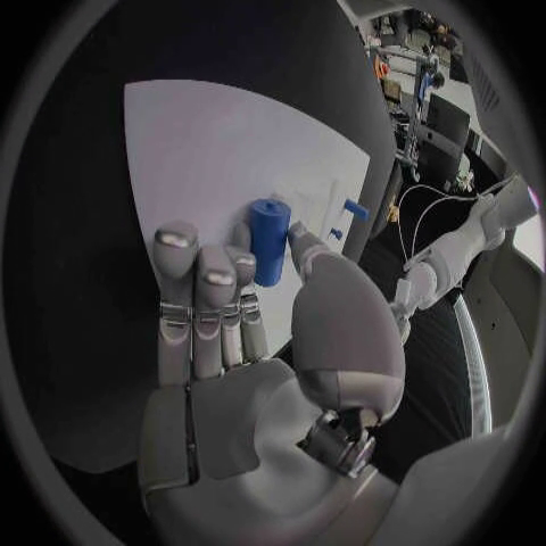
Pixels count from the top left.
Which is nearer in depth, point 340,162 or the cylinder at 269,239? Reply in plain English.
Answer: Closer: the cylinder at 269,239
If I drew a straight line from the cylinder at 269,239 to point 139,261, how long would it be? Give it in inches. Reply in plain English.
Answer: About 3.9 inches.
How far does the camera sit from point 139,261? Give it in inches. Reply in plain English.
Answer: About 3.3 inches.
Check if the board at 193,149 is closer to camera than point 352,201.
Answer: yes
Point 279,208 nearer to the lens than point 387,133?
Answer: yes
